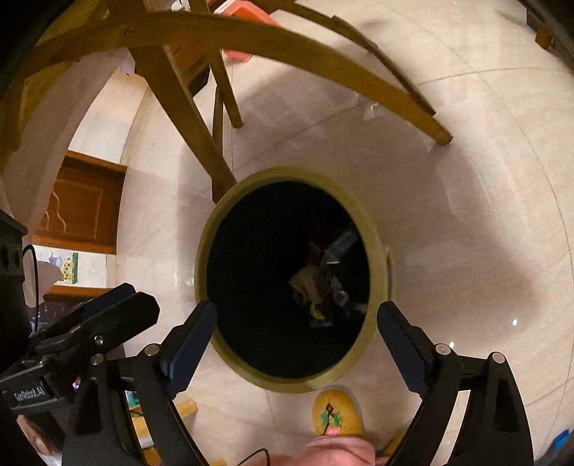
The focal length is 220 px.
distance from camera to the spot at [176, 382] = 6.2 cm.
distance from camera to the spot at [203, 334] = 9.5 cm.
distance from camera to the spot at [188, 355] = 7.5 cm.
